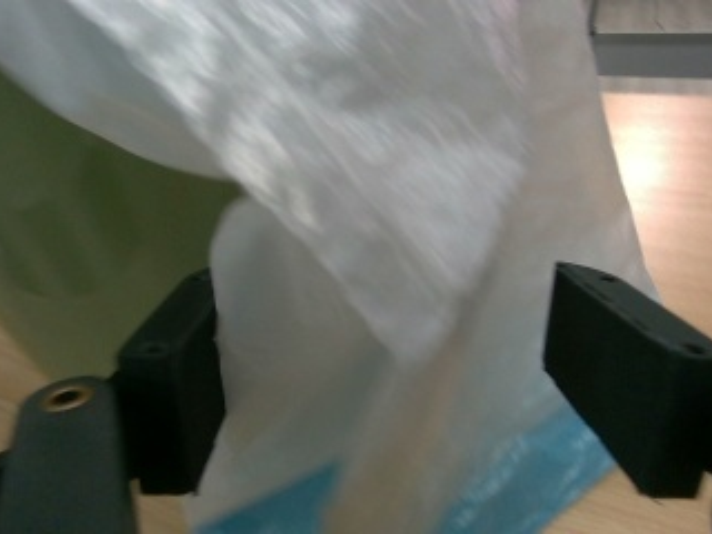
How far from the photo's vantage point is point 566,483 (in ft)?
0.575

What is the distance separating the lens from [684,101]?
1.529 feet

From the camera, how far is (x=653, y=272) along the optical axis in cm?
26.5

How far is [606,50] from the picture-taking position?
5.370 ft

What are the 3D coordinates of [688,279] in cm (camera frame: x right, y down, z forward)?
(17.8, 0.7, 25.8)

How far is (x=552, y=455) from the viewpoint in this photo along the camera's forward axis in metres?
0.184

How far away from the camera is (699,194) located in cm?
32.5

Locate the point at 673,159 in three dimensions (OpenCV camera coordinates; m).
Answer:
(0.243, -0.083, 0.369)

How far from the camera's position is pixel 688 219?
30.3 centimetres

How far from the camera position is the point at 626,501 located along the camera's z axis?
16.9 centimetres

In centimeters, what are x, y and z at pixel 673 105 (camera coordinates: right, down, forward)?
(30.1, -15.3, 45.8)

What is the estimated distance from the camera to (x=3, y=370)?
0.804 ft
